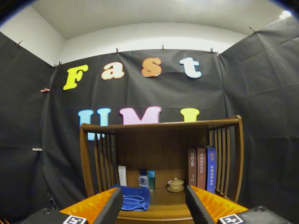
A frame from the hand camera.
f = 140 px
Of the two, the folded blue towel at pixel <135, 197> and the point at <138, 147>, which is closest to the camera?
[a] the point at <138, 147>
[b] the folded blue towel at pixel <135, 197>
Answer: [b] the folded blue towel at pixel <135, 197>
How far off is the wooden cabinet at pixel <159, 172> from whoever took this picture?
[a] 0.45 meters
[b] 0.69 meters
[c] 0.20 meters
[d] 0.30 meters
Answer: [b] 0.69 meters
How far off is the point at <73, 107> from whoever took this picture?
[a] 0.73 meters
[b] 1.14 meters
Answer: [b] 1.14 meters
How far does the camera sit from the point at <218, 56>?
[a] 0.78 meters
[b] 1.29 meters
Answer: [b] 1.29 meters
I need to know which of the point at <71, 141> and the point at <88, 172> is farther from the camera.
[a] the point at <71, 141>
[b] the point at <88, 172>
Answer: [a] the point at <71, 141>
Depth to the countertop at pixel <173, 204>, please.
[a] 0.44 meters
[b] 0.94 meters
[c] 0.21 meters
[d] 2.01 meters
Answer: [a] 0.44 meters
